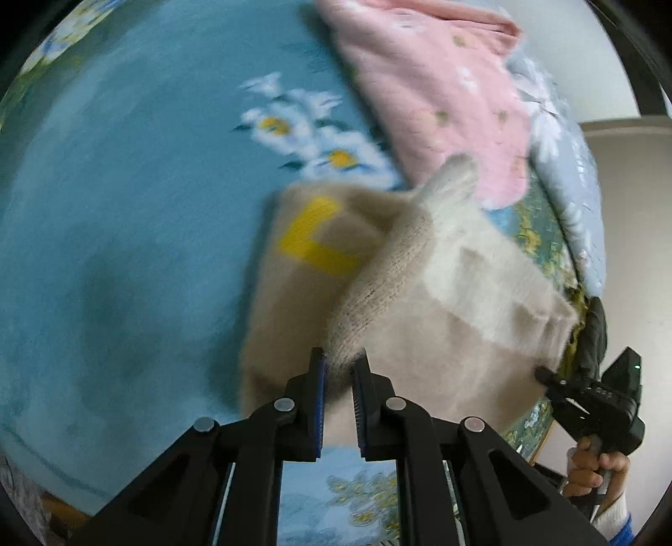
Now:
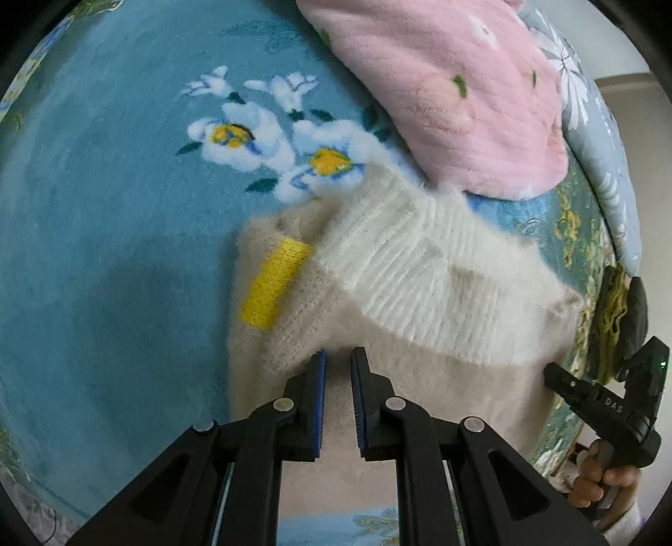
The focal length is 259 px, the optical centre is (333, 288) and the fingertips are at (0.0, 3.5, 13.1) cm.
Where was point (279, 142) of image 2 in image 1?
[309, 138]
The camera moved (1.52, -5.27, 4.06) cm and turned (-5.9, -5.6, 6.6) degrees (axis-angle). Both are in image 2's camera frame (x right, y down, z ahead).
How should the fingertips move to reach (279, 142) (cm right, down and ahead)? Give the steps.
Match in image 1: (309, 138)
Lens distortion: too large to triangulate
Depth by eye ≈ 14.0 cm
Right of the camera ≈ -3.3 cm
Down from the camera ≈ -9.1 cm
Offset = (right, down, depth) - fingertips = (-3.3, -9.1, 14.0) - (0.0, 3.5, 13.1) = (-3.3, -12.6, 0.9) cm
Is that point where the fingertips would close? no
